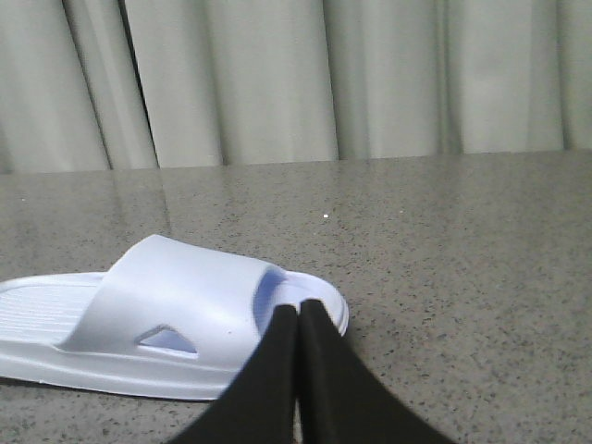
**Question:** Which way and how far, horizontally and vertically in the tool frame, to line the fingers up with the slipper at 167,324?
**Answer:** It's 6.4 cm to the left and 5.9 cm down in the gripper's frame.

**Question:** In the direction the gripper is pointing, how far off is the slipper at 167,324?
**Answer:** 9.2 cm or so.

